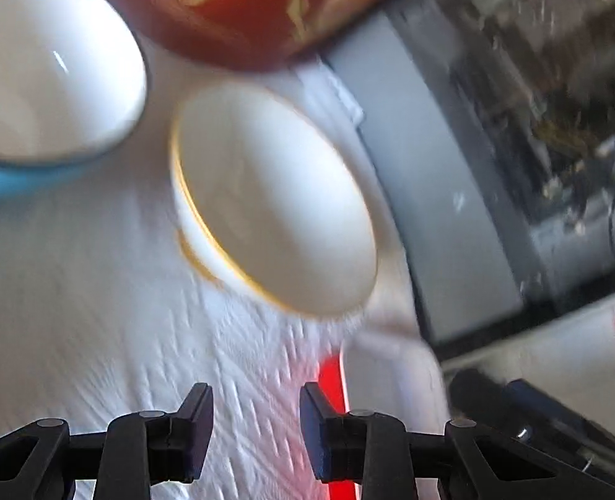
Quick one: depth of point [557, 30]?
13.2 inches
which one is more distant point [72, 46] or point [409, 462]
Point [72, 46]
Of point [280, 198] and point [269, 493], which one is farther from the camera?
Point [280, 198]
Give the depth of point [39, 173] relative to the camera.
5.8 inches
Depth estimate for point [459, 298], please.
14.6 inches
